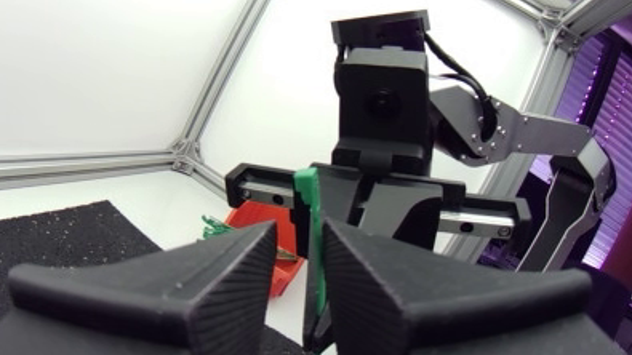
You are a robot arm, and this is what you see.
In the depth comparison of the surface at 439,88 and the surface at 530,16, the closer one is the surface at 439,88.
From where the picture was taken, the surface at 56,123 is about 511 millimeters away.
The distance between the camera and the surface at 237,98 comes out to 900 millimeters.
The camera sees the surface at 551,2 at a depth of 636 millimeters.
distance from the surface at 237,98 to the surface at 439,88 is roughly 723 millimeters
